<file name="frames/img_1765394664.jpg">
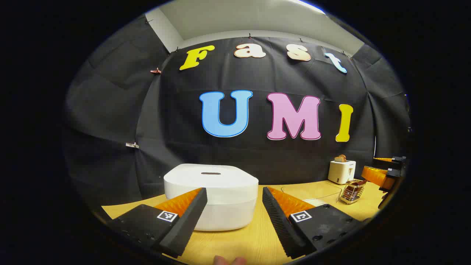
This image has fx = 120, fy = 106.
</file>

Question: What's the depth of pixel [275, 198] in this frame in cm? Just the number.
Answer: 10.6

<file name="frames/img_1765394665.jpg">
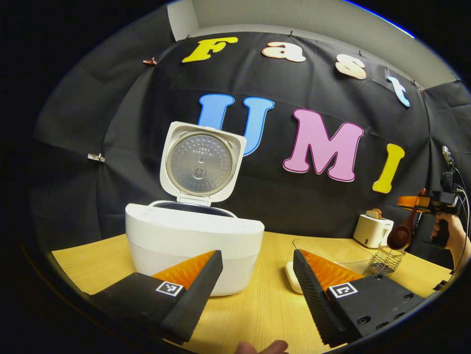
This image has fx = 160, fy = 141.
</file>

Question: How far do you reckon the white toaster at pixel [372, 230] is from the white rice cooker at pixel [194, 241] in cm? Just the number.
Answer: 81.9

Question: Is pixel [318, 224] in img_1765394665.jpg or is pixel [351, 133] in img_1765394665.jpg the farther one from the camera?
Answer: pixel [318, 224] in img_1765394665.jpg

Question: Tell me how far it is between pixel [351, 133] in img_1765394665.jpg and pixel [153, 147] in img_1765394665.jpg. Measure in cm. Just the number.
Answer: 98.1

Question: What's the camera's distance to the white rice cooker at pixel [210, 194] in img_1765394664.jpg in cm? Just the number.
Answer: 19.9

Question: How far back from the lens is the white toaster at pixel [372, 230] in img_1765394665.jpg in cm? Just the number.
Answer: 50.9

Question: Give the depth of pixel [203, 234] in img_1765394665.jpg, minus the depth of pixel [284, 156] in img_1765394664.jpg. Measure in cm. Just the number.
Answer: -46.8

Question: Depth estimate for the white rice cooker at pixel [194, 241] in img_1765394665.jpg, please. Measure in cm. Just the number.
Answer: 19.5

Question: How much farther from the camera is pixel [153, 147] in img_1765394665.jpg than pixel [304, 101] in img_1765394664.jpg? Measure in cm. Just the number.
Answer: 13.5

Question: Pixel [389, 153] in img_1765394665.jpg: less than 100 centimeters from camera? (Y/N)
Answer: Y

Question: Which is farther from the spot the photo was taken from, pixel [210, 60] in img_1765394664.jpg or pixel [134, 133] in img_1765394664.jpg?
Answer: pixel [210, 60] in img_1765394664.jpg

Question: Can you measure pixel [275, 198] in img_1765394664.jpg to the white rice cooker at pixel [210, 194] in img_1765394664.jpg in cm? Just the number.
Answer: 14.1

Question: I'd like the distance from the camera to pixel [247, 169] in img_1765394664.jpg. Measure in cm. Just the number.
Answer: 70.8

